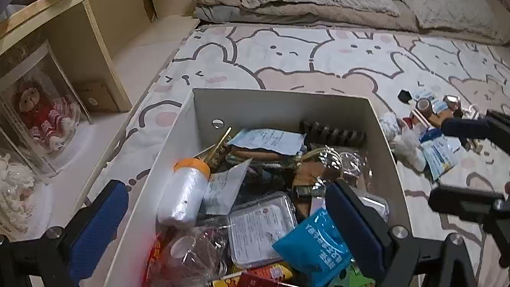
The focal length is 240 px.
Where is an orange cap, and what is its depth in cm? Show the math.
Position in the image: (187, 162)
Edges: (177, 162), (210, 170)
Apparent size = √((210 - 177)² + (170 - 162)²) = 34 px
Actual size ≈ 4.1 cm
Depth = focal length × actual size / apparent size = 240 × 4.1 / 34 = 28.9 cm
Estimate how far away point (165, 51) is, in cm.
68.3
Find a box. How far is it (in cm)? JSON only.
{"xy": [208, 110], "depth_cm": 36.3}
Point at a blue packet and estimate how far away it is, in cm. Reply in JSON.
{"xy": [315, 248], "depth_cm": 17.6}
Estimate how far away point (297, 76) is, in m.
0.569
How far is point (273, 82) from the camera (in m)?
0.556
